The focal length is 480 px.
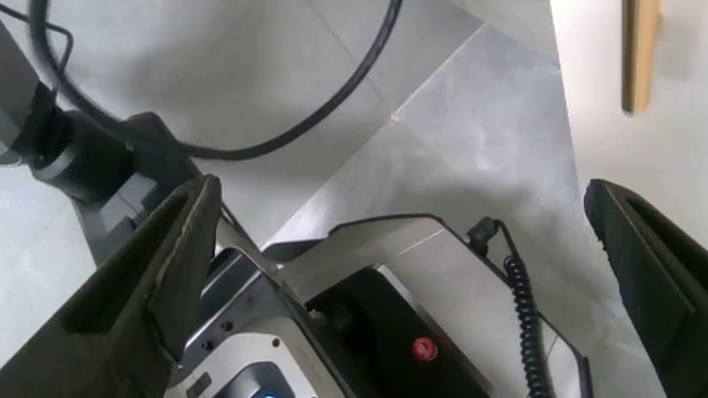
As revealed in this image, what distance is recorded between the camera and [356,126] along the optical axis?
3.226 feet

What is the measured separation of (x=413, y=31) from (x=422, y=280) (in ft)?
1.68

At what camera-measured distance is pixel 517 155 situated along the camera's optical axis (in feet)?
2.79

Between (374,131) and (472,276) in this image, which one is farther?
(374,131)

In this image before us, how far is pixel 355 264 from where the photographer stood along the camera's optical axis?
0.64m

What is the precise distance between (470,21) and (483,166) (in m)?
0.31

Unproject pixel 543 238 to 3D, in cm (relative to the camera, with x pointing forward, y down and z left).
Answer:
(78.5, 6.6, -31.7)

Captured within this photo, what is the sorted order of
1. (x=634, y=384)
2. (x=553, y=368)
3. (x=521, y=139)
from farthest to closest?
(x=521, y=139) → (x=634, y=384) → (x=553, y=368)

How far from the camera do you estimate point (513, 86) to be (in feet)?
2.93

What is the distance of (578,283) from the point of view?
2.421ft

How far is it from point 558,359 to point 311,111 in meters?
0.59

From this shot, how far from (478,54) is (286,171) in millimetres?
448

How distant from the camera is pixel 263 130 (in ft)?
2.84

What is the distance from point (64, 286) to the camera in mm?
805

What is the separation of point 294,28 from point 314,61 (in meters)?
0.08

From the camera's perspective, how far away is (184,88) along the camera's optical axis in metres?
0.73

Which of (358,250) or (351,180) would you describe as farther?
(351,180)

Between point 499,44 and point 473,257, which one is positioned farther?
point 499,44

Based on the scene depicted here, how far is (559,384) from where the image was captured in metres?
0.51

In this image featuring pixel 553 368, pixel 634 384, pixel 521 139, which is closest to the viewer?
pixel 553 368

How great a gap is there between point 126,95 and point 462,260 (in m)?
0.52

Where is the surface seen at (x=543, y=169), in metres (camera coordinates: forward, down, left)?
(0.819, -0.051, -0.330)

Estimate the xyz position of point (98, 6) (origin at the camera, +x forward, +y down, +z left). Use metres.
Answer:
(0.600, -0.237, 0.313)
